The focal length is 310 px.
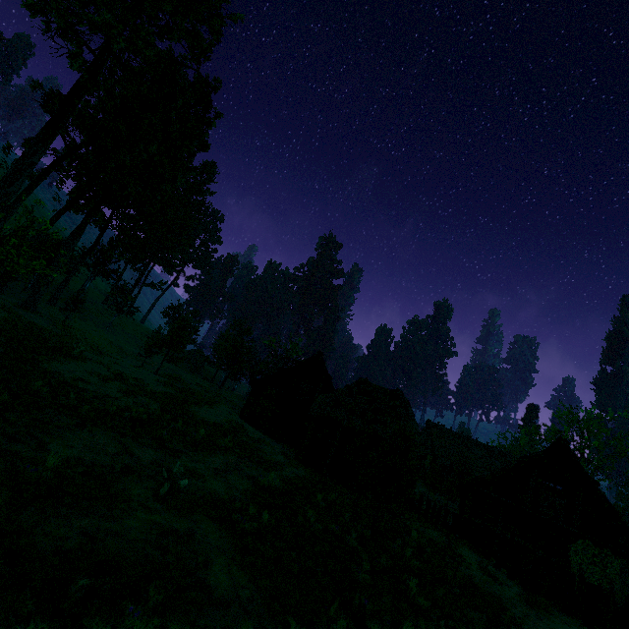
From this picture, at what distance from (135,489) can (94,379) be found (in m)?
10.8

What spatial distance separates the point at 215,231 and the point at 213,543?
242 feet

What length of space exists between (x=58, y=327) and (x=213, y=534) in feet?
101

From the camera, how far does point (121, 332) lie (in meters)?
44.4

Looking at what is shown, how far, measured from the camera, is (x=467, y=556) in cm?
1210

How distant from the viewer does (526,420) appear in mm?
72562

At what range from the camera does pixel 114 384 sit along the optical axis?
15.4m

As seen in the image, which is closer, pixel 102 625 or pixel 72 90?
pixel 102 625

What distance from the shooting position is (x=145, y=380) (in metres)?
19.9

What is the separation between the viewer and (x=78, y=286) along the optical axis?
54.5 meters

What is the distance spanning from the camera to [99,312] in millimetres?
45250

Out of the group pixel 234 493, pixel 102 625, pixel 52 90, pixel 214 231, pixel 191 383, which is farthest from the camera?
pixel 214 231

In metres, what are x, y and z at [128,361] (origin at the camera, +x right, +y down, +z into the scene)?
(-18.88, 4.73, 31.88)

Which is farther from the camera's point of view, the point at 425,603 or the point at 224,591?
the point at 425,603

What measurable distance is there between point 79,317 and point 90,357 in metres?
21.1

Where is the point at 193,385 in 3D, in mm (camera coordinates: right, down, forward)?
(-12905, 7576, 33438)

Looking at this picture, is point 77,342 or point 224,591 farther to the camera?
point 77,342

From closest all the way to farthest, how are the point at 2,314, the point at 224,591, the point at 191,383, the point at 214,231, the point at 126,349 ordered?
1. the point at 224,591
2. the point at 2,314
3. the point at 191,383
4. the point at 126,349
5. the point at 214,231

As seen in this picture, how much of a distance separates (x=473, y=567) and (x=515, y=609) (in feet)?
7.25

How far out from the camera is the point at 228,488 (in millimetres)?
8797

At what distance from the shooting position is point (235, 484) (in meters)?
9.44

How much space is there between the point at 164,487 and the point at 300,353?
5113cm

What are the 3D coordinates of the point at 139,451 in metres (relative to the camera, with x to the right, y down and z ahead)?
(-4.78, 3.74, 8.58)
